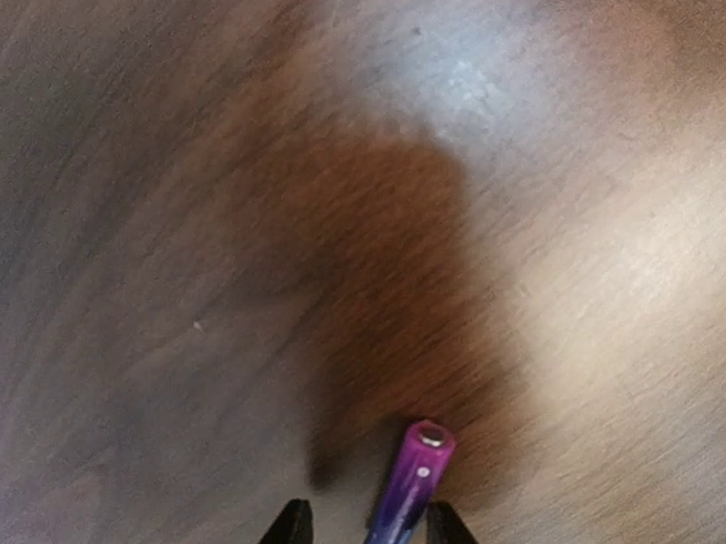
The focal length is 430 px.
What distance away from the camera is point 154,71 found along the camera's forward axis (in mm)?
75

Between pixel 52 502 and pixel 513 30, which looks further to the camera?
pixel 52 502

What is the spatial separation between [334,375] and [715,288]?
8.5 cm

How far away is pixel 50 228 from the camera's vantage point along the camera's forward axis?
3.44 inches

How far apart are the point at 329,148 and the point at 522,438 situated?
73mm

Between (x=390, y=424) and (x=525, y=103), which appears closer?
(x=525, y=103)

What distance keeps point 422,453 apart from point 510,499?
3.3 centimetres

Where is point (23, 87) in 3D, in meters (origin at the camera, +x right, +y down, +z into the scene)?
(-0.083, -0.047, 0.078)

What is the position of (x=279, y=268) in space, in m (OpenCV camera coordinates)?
(-0.016, -0.001, 0.083)

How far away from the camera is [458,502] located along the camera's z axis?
9.4 centimetres

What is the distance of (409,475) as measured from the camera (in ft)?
0.27

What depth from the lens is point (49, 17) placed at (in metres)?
0.07

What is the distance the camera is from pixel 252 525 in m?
0.11

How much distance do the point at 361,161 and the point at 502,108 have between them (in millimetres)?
27

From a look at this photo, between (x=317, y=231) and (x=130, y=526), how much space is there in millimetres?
123

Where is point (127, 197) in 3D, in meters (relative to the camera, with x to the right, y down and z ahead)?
(-0.050, -0.016, 0.083)

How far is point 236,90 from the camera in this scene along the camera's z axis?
74 mm

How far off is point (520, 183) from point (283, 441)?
2.97 inches

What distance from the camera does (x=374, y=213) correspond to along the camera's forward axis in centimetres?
7.8

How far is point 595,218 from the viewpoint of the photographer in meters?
0.07
